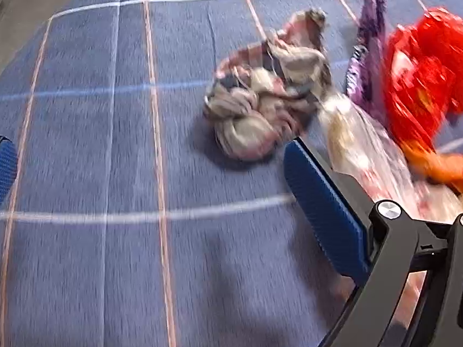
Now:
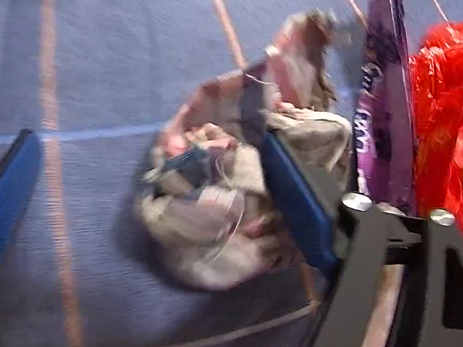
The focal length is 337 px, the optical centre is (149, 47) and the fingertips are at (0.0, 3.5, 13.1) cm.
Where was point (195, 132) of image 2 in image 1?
[231, 68]
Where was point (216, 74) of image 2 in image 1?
[247, 45]
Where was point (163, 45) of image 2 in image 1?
[219, 39]
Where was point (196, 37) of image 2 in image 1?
[240, 34]
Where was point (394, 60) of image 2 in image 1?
[373, 36]
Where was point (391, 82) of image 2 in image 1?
[371, 51]
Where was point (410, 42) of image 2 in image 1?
[389, 27]
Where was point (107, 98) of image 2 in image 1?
[186, 66]
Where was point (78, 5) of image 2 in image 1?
[166, 18]
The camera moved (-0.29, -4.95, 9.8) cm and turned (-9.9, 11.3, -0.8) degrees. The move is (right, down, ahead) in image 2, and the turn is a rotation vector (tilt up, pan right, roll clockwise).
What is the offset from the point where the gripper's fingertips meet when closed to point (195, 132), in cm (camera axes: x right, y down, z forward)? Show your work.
Same point in image 1: (231, 68)
Lens distortion: small
Without the rotation = (231, 68) rotated by (9.9, -11.3, 0.8) degrees = (163, 10)
Shift in y = 10 - 132 = -122 px
Pixels from centre = 10 - 47 = -37 px
Depth = (focal length * move down - pixels from centre * move ahead) / shift = (337 * (-4.95) - (-37) * 9.8) / (-122) = (-1668.15 - (-362.6)) / (-122) = -1305.55 / (-122) = 10.7 cm
Right of the camera = (x - centre x) * depth / focal length = (195 - 149) * 10.7 / 337 = 1.5 cm
Down from the camera = (y - centre y) * depth / focal length = (132 - 47) * 10.7 / 337 = 2.7 cm
From the fingertips = (right, down, depth) - fingertips = (1.5, 2.7, 10.7) - (0.0, 3.5, 13.1) = (1.5, -0.8, -2.4) cm
Would closing now pinch that exact spot? maybe
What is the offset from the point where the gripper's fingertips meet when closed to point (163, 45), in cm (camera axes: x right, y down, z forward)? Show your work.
Same point in image 1: (219, 39)
Lens distortion: small
Without the rotation = (219, 39) rotated by (9.9, -11.3, 0.8) degrees = (153, -19)
Shift in y = -19 - 45 = -64 px
Pixels from centre = -19 - 47 = -66 px
Depth = (focal length * move down - pixels from centre * move ahead) / shift = (337 * (-4.95) - (-66) * 9.8) / (-64) = (-1668.15 - (-646.8)) / (-64) = -1021.35 / (-64) = 16.0 cm
Right of the camera = (x - centre x) * depth / focal length = (163 - 149) * 16.0 / 337 = 0.7 cm
Down from the camera = (y - centre y) * depth / focal length = (45 - 47) * 16.0 / 337 = -0.1 cm
From the fingertips = (right, down, depth) - fingertips = (0.7, -0.1, 16.0) - (0.0, 3.5, 13.1) = (0.7, -3.6, 2.9) cm
Would closing now pinch that exact spot? no
